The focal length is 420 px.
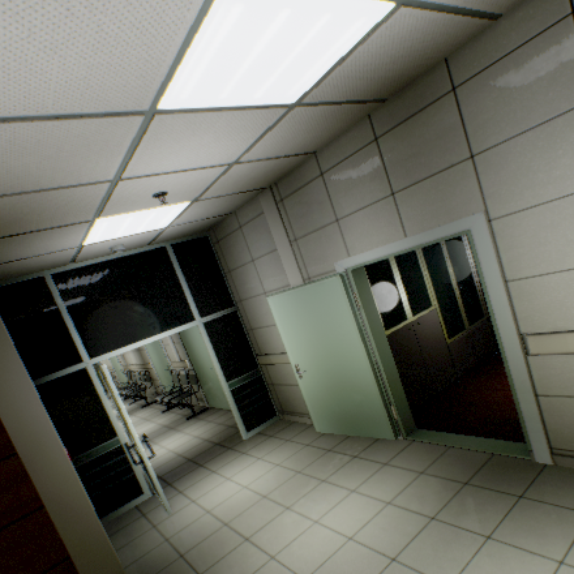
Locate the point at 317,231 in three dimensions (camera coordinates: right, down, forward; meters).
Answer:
(0.37, -0.60, 4.79)

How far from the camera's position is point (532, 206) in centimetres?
285

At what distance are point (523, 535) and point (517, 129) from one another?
9.13 feet

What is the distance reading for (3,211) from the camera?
322 centimetres

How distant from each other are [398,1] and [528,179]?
143 cm

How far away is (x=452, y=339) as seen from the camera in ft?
18.5

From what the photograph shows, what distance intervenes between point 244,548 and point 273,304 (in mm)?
2918

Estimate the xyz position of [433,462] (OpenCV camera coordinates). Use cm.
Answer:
(147, 176, 388)

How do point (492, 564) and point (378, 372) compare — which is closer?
point (492, 564)

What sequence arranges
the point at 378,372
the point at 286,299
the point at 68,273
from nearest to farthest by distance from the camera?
the point at 378,372 → the point at 286,299 → the point at 68,273

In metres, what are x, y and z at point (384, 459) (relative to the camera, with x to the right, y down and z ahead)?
(1.07, 1.90, 4.29)

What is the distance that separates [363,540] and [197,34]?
11.5ft

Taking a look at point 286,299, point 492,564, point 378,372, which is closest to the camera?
point 492,564

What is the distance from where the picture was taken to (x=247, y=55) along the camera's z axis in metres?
2.23

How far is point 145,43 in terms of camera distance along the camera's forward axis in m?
1.90

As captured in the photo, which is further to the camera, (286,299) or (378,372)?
(286,299)

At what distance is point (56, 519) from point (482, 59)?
4812 mm

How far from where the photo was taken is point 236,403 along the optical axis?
6621mm

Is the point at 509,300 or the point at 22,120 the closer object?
the point at 22,120

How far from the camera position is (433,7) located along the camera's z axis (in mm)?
2370

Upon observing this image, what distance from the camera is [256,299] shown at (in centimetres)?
637

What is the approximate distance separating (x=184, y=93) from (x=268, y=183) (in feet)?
8.70

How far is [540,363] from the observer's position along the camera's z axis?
3064 mm
